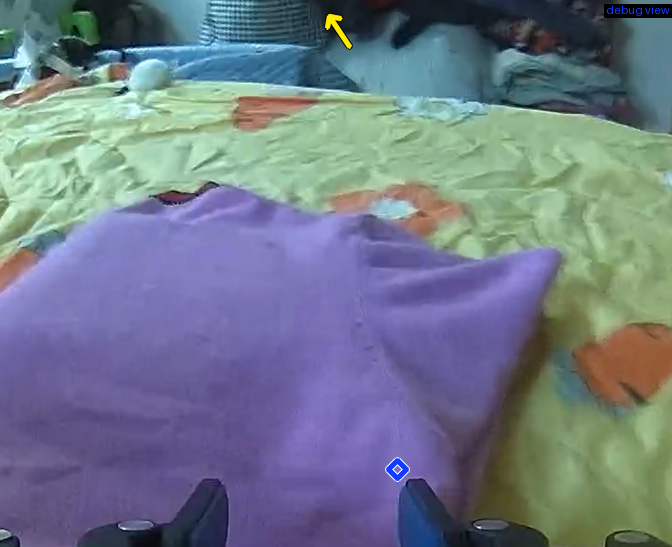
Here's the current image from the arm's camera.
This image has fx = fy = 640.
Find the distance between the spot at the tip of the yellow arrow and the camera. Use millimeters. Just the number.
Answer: 1991
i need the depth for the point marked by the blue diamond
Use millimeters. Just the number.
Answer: 181
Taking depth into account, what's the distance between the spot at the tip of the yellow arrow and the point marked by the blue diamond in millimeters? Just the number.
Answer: 2020
